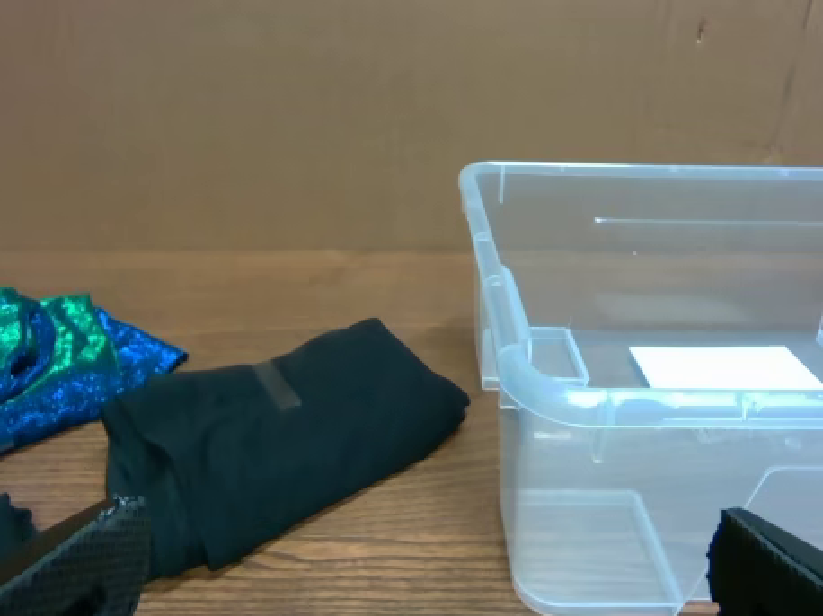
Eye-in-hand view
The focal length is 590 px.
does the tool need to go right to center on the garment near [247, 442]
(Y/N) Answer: N.
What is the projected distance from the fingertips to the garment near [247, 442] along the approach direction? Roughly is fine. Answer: It's 18 centimeters.
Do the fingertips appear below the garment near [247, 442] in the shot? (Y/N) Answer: Y.
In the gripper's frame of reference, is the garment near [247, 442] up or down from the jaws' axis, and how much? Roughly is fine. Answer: The gripper should go 12 centimeters down.
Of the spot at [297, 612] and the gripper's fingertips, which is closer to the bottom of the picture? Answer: The spot at [297, 612] is closer to the bottom edge than the gripper's fingertips.
